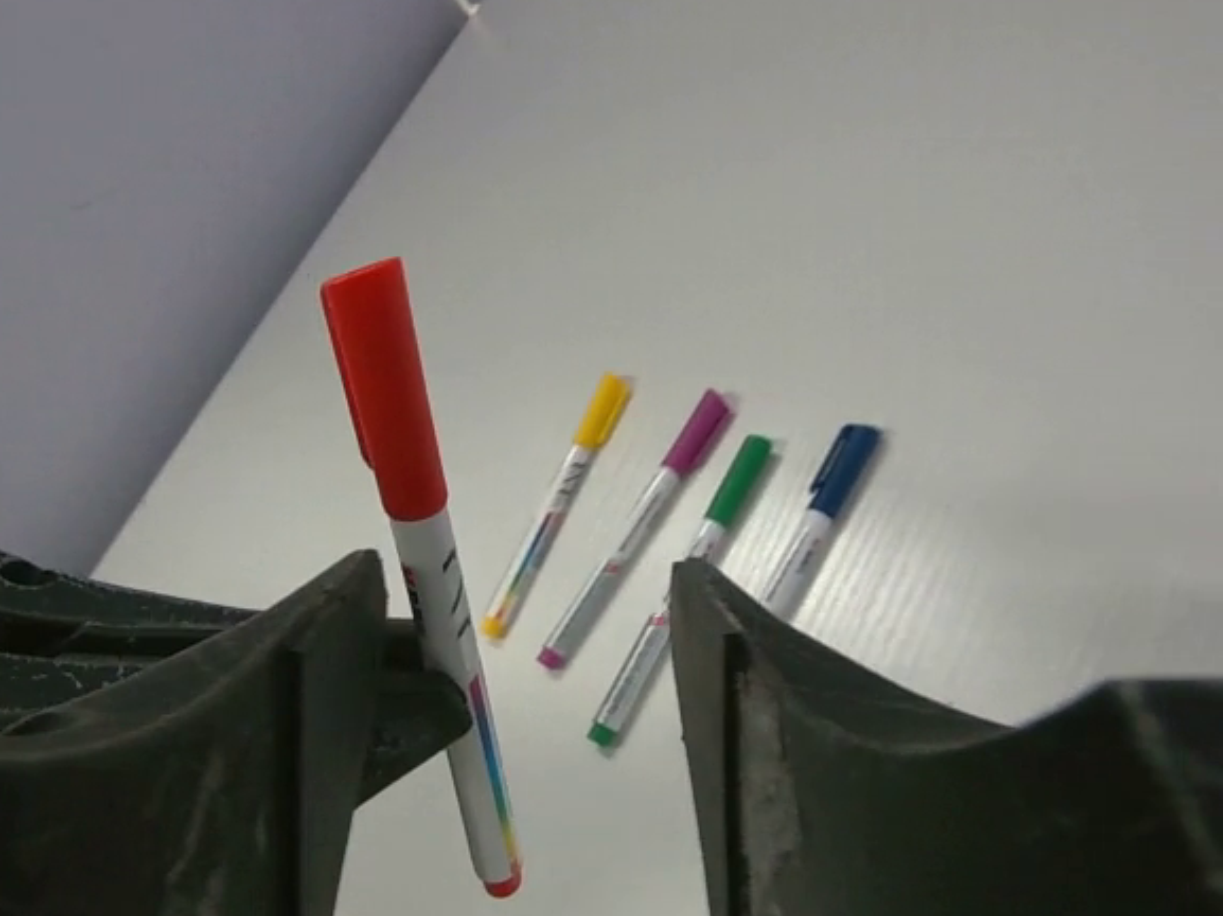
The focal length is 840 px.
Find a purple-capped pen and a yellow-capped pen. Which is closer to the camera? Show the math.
Purple-capped pen: at (711, 412), depth ≈ 36.8 cm
Yellow-capped pen: at (613, 391), depth ≈ 40.9 cm
Comparison: 36.8 < 40.9
Closer to the camera: purple-capped pen
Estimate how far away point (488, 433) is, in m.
0.455
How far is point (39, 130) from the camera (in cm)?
58.7
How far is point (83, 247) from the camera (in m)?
0.621
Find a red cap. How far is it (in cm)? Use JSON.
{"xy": [367, 312], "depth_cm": 11.8}
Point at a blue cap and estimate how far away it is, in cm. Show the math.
Pixel: (857, 439)
Opposite edges: (818, 511), (866, 426)
Apparent span = √((866 − 818)² + (511 − 426)²) = 98 px
Real span ≈ 3.8 cm
Depth = focal length × real span / apparent span = 840 × 3.8 / 98 = 32.6 cm
